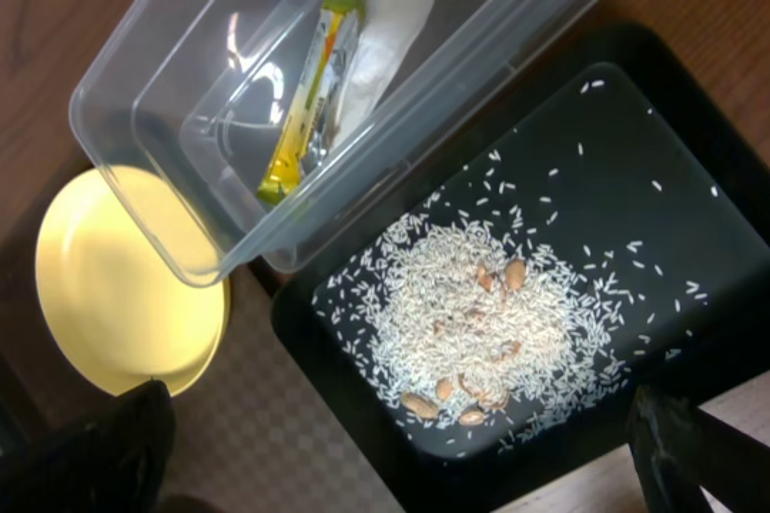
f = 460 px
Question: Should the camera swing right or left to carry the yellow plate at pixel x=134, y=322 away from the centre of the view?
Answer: Right.

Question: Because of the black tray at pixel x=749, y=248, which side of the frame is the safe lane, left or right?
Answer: Left.

